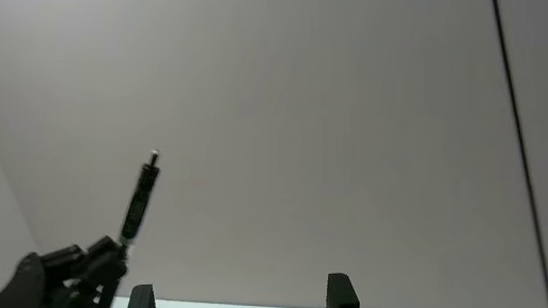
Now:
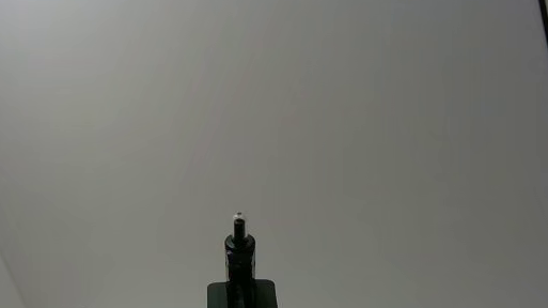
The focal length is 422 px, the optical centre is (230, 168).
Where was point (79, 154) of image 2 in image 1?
[94, 115]
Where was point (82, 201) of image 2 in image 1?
[96, 159]
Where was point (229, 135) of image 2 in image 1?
[228, 96]
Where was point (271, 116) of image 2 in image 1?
[265, 78]
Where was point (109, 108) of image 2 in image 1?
[122, 73]
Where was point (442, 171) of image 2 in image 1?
[408, 126]
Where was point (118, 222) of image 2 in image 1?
[128, 178]
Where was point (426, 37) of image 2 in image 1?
[395, 9]
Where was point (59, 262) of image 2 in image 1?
[74, 217]
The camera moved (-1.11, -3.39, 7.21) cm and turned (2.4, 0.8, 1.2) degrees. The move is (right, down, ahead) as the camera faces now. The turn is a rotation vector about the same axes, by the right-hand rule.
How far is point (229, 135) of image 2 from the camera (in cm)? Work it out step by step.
In image 1: (228, 96)
Lens distortion: small
Corrected for the turn = (228, 96) rotated by (-2.4, -0.8, -1.2) degrees = (221, 114)
Parallax in y = 114 - 135 = -21 px
Pixels from centre = 114 - 168 = -54 px
Depth = (focal length * move down - pixels from centre * move ahead) / parallax = (422 * (-3.39) - (-54) * 7.21) / (-21) = (-1430.58 - (-389.34)) / (-21) = -1041.24 / (-21) = 49.6 cm
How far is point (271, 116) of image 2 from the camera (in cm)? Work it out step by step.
In image 1: (265, 78)
Lens distortion: small
Corrected for the turn = (265, 78) rotated by (-2.4, -0.8, -1.2) degrees = (257, 96)
Parallax in y = 96 - 116 = -20 px
Pixels from centre = 96 - 168 = -72 px
Depth = (focal length * move down - pixels from centre * move ahead) / parallax = (422 * (-3.39) - (-72) * 7.21) / (-20) = (-1430.58 - (-519.12)) / (-20) = -911.46 / (-20) = 45.6 cm
